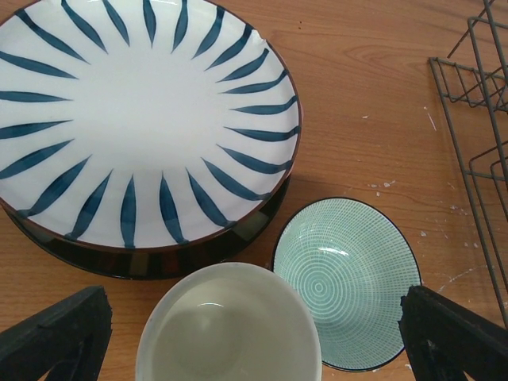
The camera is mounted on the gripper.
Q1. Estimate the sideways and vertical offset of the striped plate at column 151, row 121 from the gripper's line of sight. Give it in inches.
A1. left 3 and up 1

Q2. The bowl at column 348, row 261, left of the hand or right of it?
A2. right

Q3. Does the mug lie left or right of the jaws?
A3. left

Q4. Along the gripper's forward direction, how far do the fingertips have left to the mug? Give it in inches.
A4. 4

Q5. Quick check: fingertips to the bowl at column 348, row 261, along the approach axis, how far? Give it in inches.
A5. 5

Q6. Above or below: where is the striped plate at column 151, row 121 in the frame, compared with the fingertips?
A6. above

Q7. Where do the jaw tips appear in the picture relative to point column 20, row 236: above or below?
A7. below

